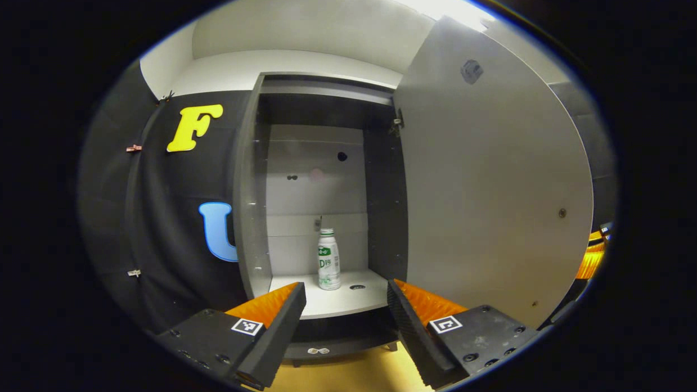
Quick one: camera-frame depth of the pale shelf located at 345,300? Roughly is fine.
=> 38 cm, roughly.
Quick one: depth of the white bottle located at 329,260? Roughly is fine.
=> 46 cm, roughly.
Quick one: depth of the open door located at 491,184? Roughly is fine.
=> 19 cm, roughly.
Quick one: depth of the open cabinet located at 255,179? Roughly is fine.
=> 39 cm, roughly.
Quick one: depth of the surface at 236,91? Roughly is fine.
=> 72 cm, roughly.
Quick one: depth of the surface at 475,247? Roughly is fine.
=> 21 cm, roughly.
